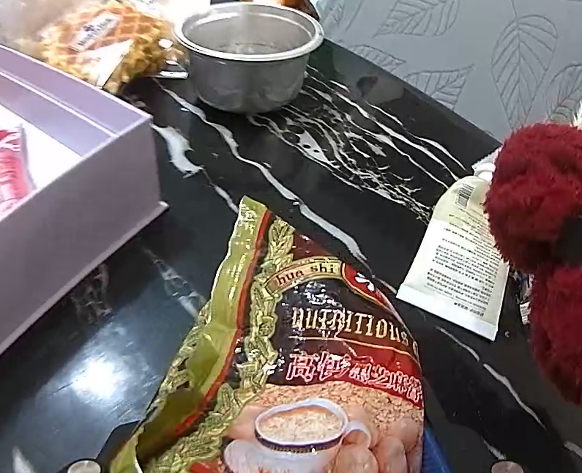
depth of the spot at x=266, y=428
Tell me briefly.
About 0.083 m.
Is it the spot at x=277, y=195 or the spot at x=137, y=412 that's farther from the camera? Tell me briefly.
The spot at x=277, y=195 is deeper.
Is the spot at x=436, y=56 nearer the camera than the spot at x=178, y=133, or is it the reverse? Tell me briefly.
The spot at x=178, y=133, by the look of it.
Please tell me the depth of the spot at x=126, y=395 as seen from the camera. Tell me briefly.
Roughly 0.162 m from the viewpoint.
Let me know the depth of the spot at x=478, y=56. Tell me briefly.
About 0.505 m from the camera.
What's the 3D distance the spot at x=137, y=412 to the spot at x=436, y=56? Tell me briefly.
They're about 0.549 m apart.
